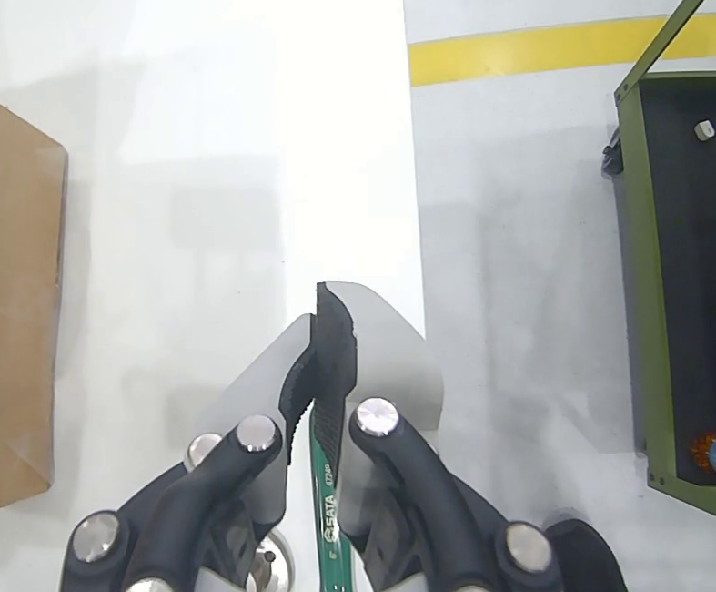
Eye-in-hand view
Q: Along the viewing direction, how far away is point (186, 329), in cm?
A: about 26.2 cm
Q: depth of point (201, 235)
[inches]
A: about 10.7 in
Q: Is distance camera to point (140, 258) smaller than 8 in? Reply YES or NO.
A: NO
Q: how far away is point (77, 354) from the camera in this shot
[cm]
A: about 26.9 cm
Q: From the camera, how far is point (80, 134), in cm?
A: about 29.4 cm
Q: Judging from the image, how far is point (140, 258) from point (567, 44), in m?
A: about 0.988 m
